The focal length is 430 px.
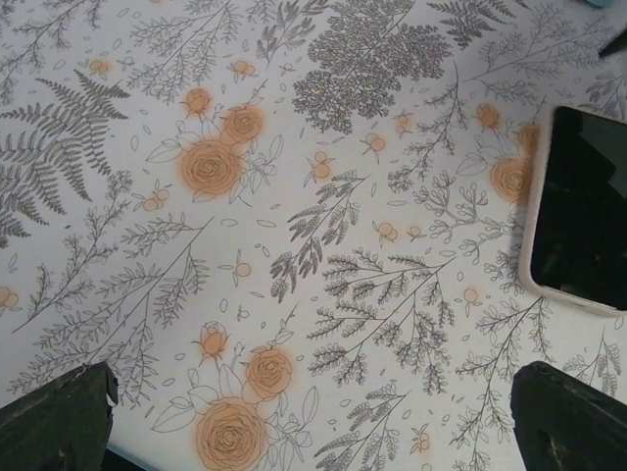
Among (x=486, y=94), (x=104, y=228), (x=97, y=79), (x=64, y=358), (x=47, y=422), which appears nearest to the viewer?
(x=47, y=422)

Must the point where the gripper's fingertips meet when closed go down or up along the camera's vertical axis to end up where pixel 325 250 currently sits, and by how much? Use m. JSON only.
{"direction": "up", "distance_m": 0.024}

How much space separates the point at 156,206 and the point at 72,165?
0.223 feet

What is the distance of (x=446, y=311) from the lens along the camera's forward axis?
275 mm

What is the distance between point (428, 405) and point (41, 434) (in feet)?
0.748

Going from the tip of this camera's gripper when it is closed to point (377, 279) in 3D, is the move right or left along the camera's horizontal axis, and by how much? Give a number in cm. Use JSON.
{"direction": "right", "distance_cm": 4.2}

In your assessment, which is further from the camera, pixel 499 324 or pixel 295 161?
pixel 295 161

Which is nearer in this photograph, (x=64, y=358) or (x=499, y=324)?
(x=64, y=358)

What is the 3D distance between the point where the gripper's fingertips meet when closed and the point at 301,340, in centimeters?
16.9

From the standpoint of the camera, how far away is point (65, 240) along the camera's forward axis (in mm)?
269

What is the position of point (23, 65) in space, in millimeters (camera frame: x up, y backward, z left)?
(128, -310, 219)

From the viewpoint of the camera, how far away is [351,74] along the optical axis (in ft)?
1.084

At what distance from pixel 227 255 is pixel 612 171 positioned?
0.283m

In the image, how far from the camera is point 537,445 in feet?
0.280

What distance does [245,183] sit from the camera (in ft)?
0.960

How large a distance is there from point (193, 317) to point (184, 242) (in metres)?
0.049

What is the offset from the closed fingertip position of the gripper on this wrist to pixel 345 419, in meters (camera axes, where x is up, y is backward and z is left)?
(-0.073, -0.153, -0.019)

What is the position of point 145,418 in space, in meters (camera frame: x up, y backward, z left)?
(-0.105, -0.239, 0.096)

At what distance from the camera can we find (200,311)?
0.262m

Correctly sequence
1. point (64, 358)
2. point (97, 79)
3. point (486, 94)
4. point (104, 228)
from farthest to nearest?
point (486, 94)
point (97, 79)
point (104, 228)
point (64, 358)

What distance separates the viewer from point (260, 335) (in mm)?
260

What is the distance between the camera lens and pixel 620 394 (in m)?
0.267

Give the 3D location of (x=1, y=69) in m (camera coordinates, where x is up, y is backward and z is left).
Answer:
(0.124, -0.307, 0.233)

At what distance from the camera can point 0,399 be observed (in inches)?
9.28

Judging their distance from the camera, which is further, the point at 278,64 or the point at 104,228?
the point at 278,64

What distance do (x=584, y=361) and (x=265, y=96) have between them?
28.2cm

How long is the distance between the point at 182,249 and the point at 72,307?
0.244 feet
